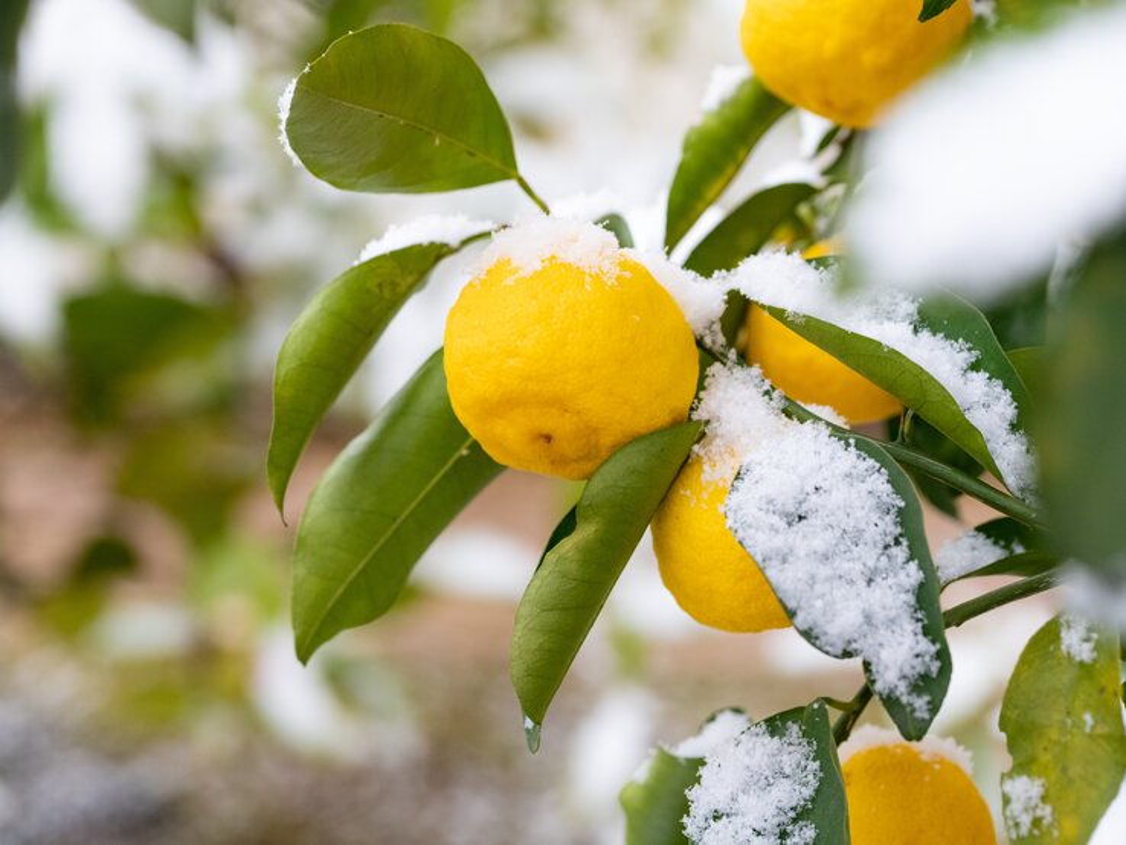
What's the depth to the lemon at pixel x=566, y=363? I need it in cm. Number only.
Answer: 43.5
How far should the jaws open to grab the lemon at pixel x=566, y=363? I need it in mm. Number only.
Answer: 59
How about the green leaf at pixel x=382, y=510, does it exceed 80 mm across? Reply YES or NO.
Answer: NO
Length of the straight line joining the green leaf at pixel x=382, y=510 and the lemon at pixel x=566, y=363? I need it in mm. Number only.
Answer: 95
